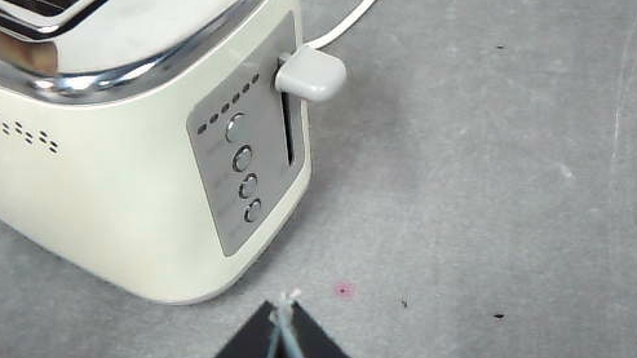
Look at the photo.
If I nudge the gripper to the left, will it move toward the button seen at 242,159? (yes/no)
Yes.
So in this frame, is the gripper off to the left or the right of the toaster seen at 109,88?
Right.
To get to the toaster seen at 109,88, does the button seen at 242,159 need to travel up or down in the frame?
Up.
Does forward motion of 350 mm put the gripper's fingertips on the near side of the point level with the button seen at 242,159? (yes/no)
No.
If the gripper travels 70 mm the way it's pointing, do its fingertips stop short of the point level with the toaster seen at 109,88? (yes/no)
Yes.
